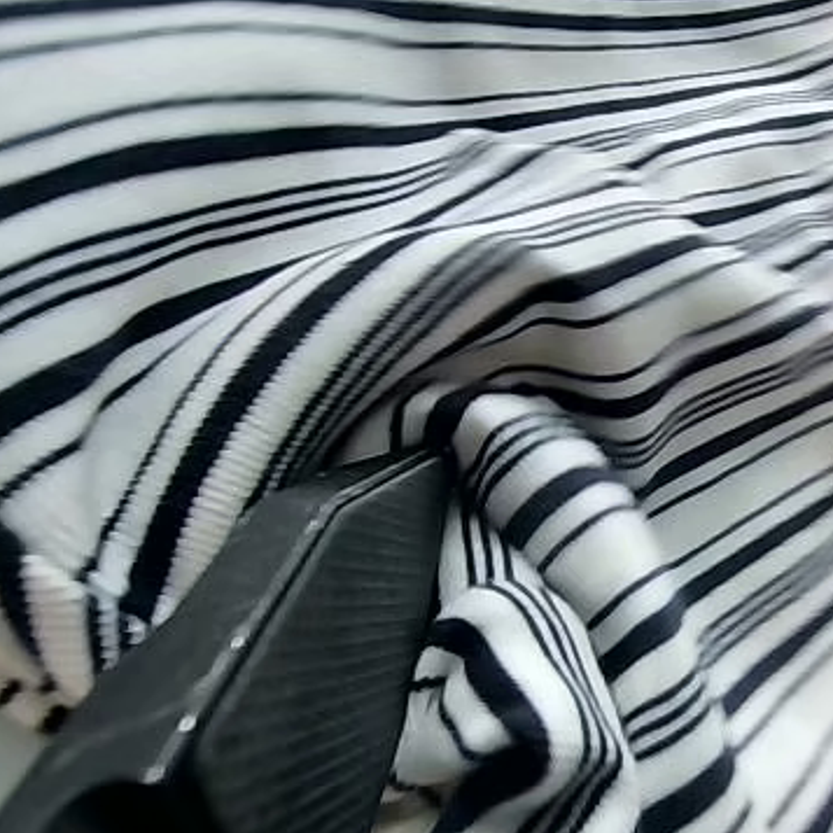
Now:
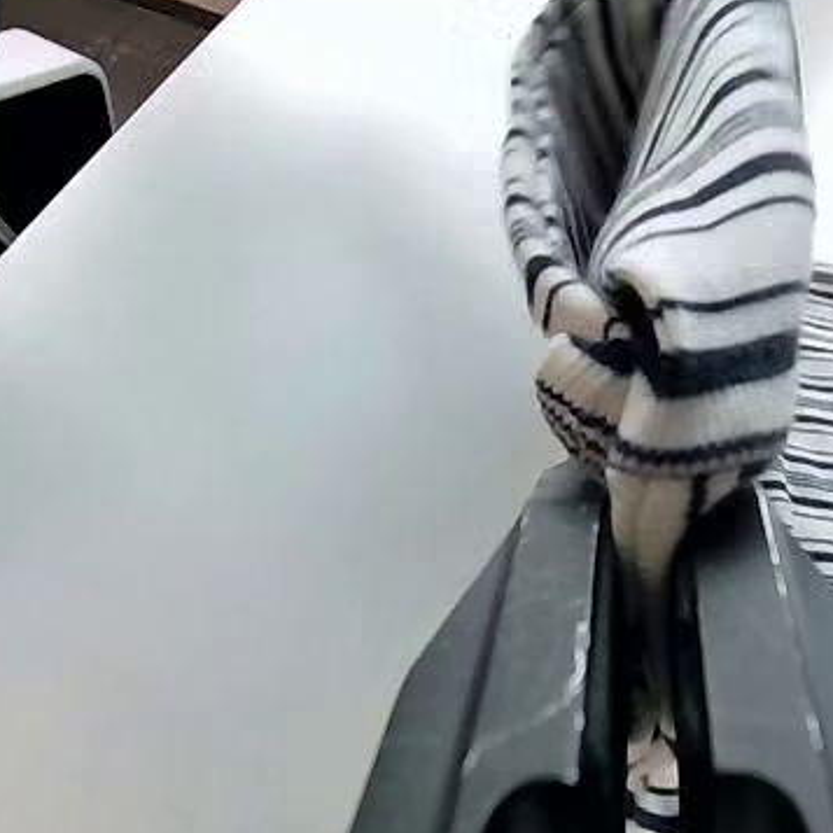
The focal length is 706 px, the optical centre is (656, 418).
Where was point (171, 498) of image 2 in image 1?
out of view
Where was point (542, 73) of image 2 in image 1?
moved
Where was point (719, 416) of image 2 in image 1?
moved
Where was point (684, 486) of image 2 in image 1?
moved
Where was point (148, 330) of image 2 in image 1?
out of view
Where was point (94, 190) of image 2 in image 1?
out of view
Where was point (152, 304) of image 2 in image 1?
out of view
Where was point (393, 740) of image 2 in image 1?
on the gripper
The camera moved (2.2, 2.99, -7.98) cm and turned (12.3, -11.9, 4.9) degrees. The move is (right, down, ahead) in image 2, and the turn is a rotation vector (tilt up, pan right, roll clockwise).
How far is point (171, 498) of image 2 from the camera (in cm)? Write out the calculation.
Match in image 1: out of view, so can't triangulate
Depth by eye: about 16.0 cm
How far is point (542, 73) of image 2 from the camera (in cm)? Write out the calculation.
Match in image 1: it moved, so can't triangulate
Depth by eye: about 11.5 cm
